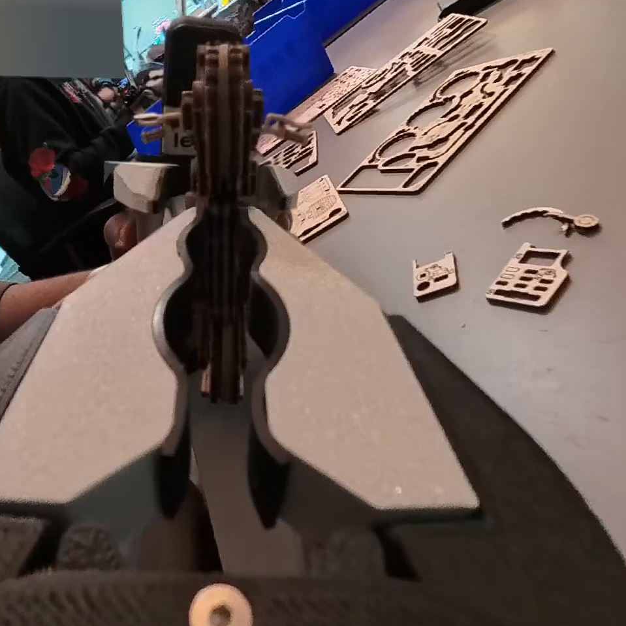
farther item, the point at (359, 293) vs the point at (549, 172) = point at (549, 172)
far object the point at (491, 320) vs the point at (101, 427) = point at (491, 320)
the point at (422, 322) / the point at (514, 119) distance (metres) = 0.183
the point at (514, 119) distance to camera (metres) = 0.366
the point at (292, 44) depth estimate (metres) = 0.662
